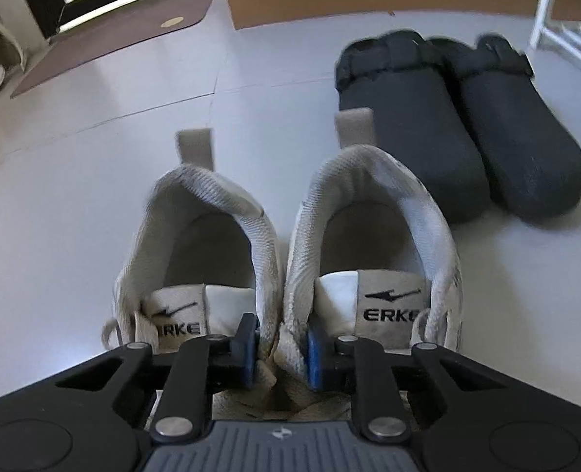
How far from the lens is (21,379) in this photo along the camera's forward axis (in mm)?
235

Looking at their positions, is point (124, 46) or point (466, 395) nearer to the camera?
point (466, 395)

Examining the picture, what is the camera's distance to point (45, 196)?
1.198 feet

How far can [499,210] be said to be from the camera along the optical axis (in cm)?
25.1

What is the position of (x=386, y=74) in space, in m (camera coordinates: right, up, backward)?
(0.076, 0.127, -0.259)

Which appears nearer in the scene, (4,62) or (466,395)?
(466,395)

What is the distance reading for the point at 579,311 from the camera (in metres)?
0.194

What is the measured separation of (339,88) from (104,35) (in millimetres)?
706

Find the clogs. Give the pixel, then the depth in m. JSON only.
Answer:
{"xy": [408, 134], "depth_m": 0.237}

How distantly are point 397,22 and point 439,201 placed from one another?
0.391 metres

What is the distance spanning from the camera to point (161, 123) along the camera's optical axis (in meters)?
0.395

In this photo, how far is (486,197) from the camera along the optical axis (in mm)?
227

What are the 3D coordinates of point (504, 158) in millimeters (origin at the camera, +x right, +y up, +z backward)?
(159, 57, -232)

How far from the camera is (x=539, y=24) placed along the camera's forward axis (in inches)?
14.60

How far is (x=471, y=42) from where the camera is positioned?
411mm

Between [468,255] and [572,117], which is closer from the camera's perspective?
[468,255]

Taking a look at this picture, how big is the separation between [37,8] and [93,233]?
0.986m

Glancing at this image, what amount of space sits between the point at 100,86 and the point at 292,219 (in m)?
0.456
